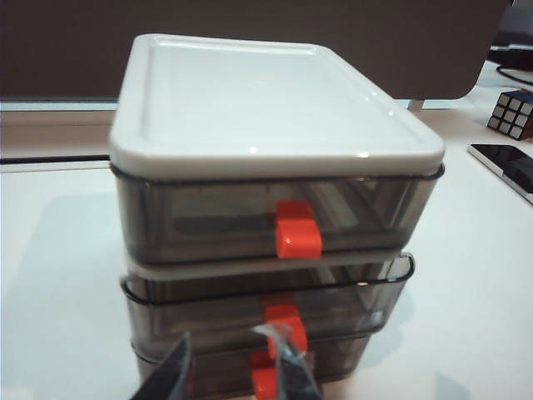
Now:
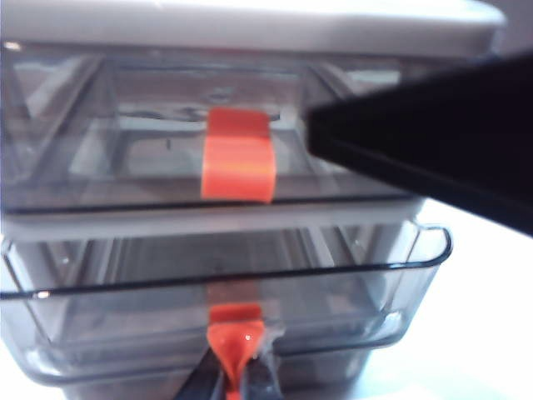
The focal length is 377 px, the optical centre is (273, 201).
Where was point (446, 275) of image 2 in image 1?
[418, 281]
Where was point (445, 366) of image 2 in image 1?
[427, 354]
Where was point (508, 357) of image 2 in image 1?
[471, 342]
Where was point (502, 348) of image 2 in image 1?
[466, 336]
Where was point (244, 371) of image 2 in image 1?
on the gripper
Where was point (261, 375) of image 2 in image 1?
on the gripper
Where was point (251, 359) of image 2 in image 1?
on the gripper
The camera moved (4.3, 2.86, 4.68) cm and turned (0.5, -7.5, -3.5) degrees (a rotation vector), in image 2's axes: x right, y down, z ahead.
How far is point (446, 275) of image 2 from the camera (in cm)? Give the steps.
Match in image 1: (418, 281)
Lens distortion: small
Corrected for the turn = (418, 281) rotated by (-0.5, 7.5, 3.5) degrees = (473, 300)
Disparity in x = 473 − 446 = 27 px
Pixels from centre = 473 − 273 = 200 px
Depth = (focal length × move right − pixels from centre × move ahead) ÷ disparity = (377 × 4.3 − 200 × 4.68) ÷ 27 = (1621.1 − 936) ÷ 27 = 685.1 ÷ 27 = 25.4 cm
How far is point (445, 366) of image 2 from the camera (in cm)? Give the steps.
Match in image 1: (427, 354)
Lens distortion: small
Corrected for the turn = (427, 354) rotated by (-0.5, 7.5, 3.5) degrees = (478, 379)
Disparity in x = 478 − 445 = 33 px
Pixels from centre = 478 − 273 = 205 px
Depth = (focal length × move right − pixels from centre × move ahead) ÷ disparity = (377 × 4.3 − 205 × 4.68) ÷ 33 = (1621.1 − 959.4) ÷ 33 = 661.7 ÷ 33 = 20.1 cm
